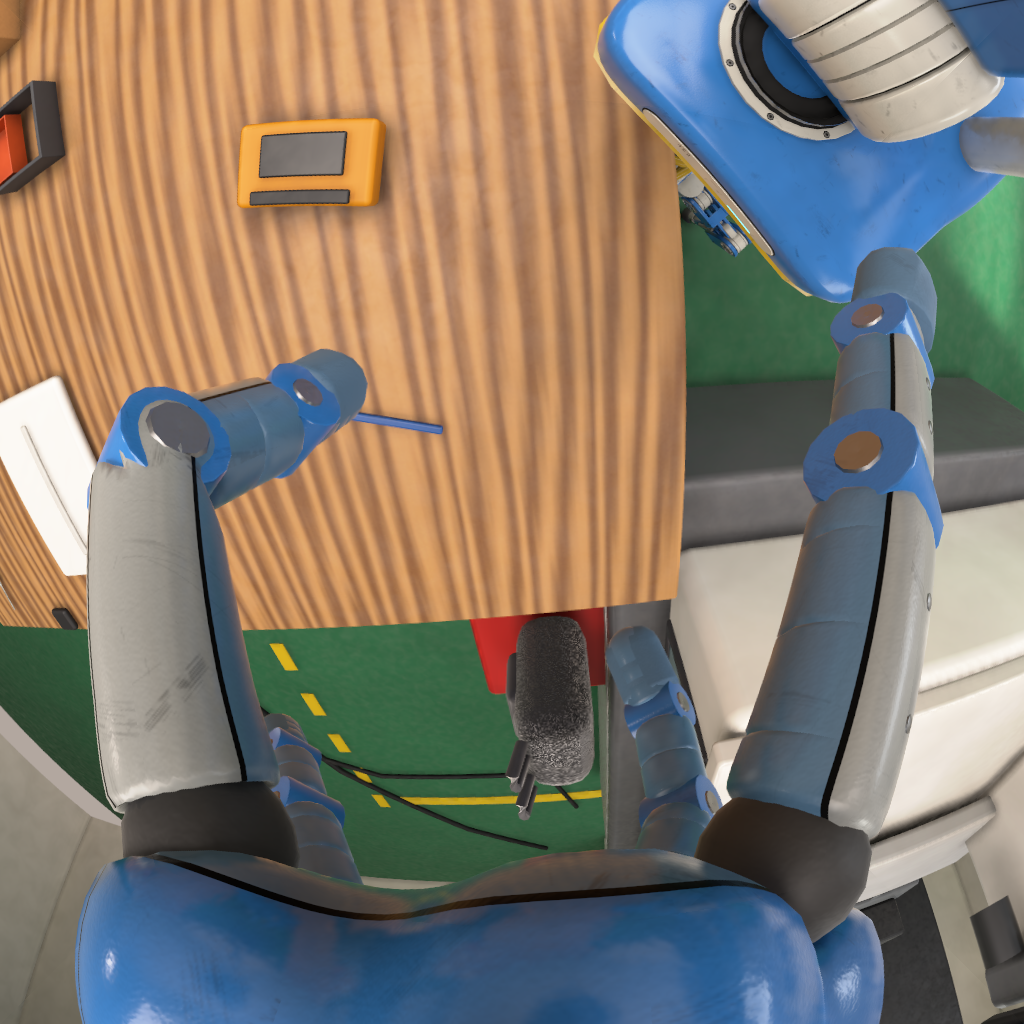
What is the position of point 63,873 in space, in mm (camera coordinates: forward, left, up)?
(3577, 5380, -4336)

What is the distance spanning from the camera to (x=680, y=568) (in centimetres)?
106.7

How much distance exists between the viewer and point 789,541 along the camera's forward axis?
105.1 centimetres

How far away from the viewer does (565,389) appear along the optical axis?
0.692 metres

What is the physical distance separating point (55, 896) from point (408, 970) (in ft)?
25.403

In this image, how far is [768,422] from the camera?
3.973 feet

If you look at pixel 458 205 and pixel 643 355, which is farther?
pixel 643 355

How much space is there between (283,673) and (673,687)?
2.501 m

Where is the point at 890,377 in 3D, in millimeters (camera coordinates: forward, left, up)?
(62, -56, 20)

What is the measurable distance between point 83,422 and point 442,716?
2071mm

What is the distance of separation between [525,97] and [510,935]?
2.249 feet

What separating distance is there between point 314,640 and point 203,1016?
2312mm

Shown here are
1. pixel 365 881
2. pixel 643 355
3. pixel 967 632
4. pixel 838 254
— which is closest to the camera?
pixel 838 254

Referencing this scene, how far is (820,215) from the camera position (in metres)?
0.311

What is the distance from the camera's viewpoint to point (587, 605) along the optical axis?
2.973ft

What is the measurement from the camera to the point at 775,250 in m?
0.352

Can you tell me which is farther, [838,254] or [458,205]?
[458,205]

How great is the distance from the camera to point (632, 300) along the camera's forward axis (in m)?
0.622

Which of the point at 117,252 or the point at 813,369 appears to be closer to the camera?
the point at 117,252

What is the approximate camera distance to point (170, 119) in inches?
18.22

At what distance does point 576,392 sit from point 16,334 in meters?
0.994

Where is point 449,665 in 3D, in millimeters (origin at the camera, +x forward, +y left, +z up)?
(2169, 266, -654)

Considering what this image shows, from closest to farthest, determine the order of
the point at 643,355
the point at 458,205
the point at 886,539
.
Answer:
the point at 886,539 < the point at 458,205 < the point at 643,355
